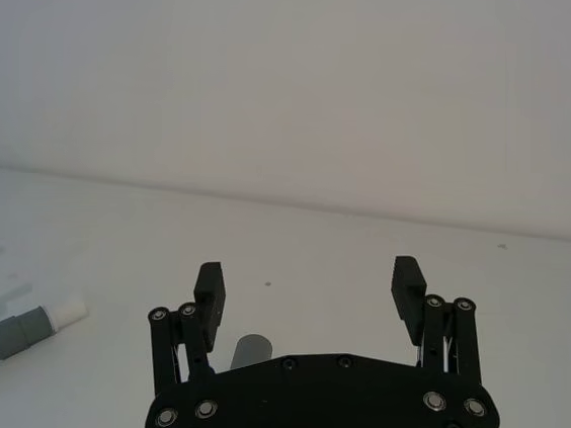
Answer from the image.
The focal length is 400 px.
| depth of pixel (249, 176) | 481 mm |
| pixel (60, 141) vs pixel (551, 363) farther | pixel (60, 141) |
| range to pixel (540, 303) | 350 mm |
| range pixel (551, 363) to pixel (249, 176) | 348 mm |
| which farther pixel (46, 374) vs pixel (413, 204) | pixel (413, 204) |
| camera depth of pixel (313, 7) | 371 mm |
